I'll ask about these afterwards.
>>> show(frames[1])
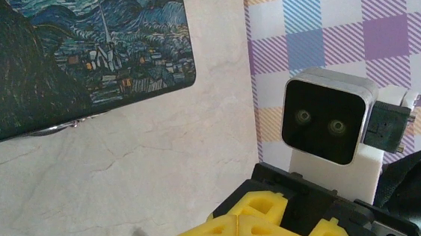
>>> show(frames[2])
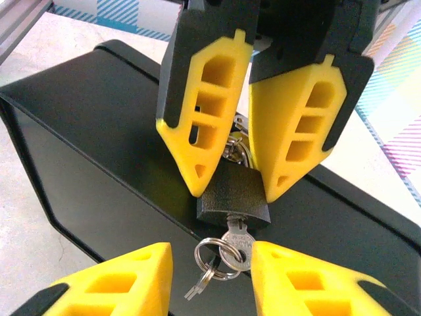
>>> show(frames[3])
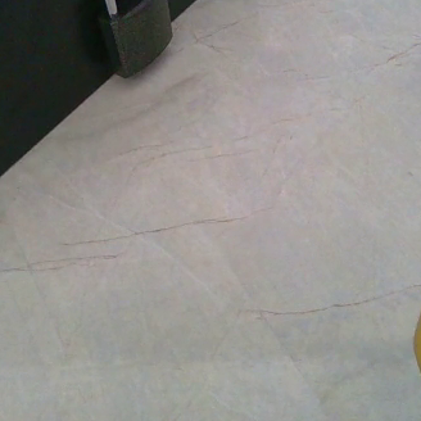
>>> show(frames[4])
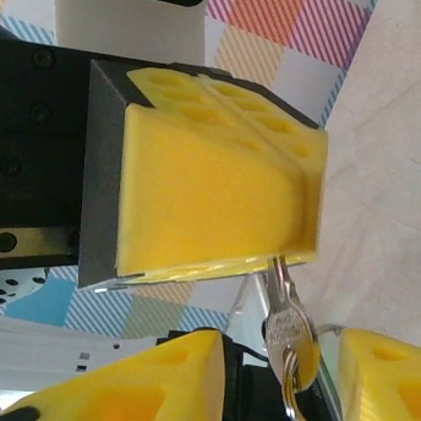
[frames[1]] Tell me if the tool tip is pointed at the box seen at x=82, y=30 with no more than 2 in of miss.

No

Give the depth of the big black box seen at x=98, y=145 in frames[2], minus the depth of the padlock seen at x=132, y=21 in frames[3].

-2.6 in

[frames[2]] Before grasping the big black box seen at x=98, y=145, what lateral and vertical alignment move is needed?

Left: 2.1 in, up: 0.9 in

